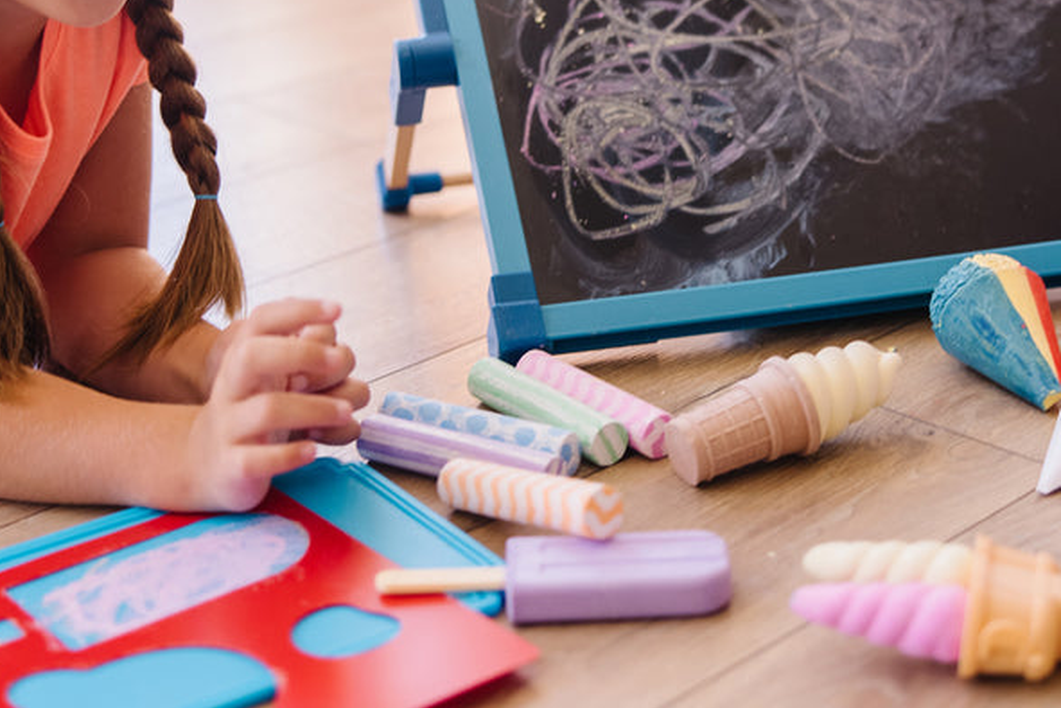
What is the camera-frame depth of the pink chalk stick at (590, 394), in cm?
96.1
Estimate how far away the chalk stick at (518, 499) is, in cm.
84.2
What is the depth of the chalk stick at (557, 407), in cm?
95.9
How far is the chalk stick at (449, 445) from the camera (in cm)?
92.6
